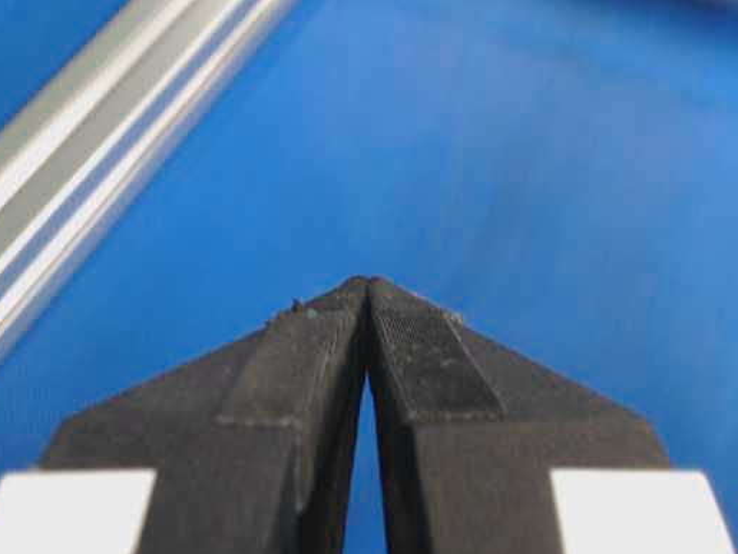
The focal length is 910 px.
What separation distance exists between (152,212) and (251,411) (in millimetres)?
192

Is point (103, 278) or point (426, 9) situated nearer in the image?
point (103, 278)

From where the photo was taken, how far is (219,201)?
0.267 m

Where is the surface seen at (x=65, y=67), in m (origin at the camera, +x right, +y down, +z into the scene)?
(-0.092, -0.063, 0.273)

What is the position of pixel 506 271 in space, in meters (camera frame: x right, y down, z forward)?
(0.039, -0.002, 0.258)

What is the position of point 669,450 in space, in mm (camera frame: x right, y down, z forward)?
(75, 43, 229)

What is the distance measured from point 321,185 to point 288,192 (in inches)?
0.40

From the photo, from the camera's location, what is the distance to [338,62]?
0.303m

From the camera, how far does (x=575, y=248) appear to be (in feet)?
0.866

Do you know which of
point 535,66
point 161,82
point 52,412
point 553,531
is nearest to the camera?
point 553,531

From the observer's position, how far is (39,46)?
0.300 m

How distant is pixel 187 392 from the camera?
8.7 cm

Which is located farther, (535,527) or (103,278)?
(103,278)

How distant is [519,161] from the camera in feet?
0.925

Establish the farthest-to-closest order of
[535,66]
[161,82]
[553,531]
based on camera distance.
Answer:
[535,66]
[161,82]
[553,531]

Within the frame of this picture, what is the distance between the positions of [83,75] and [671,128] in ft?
0.602

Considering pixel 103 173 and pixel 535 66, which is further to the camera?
pixel 535 66

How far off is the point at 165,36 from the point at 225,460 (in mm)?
227

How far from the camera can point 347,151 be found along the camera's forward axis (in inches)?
11.04

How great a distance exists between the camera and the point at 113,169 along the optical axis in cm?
25.8

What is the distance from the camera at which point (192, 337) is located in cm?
24.0

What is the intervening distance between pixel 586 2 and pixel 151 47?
156 millimetres
